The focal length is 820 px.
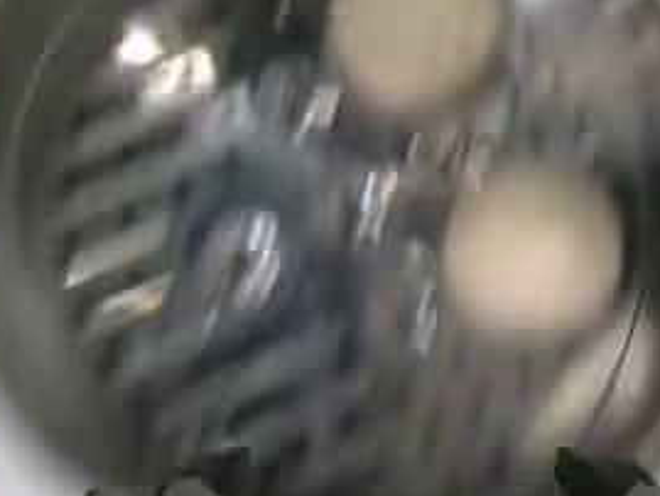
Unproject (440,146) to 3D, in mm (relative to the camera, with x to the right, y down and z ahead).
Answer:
(50, -45, 365)

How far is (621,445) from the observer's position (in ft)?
0.94

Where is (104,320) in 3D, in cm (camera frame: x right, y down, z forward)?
(-8.9, 2.9, 32.7)

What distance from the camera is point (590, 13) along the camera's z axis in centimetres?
34.8

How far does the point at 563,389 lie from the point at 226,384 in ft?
0.45

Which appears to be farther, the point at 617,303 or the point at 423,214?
the point at 423,214

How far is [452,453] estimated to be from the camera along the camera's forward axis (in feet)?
1.11

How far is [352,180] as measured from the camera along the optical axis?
356 millimetres

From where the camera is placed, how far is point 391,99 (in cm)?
35.2

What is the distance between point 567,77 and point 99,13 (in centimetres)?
20.7

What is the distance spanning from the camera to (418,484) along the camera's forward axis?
33.4 cm

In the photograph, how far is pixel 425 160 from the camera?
363 mm

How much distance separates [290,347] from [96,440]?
0.09 metres

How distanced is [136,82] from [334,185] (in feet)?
0.31

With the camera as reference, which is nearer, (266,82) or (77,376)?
(77,376)

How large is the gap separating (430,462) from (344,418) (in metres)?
0.04

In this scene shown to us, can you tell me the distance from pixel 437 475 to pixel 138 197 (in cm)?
16.9

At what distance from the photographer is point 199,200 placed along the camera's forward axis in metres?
0.34

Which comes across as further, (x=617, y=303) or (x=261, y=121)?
(x=261, y=121)

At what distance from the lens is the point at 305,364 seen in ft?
1.12

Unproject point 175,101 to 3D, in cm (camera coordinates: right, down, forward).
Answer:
(-6.5, -6.1, 34.8)
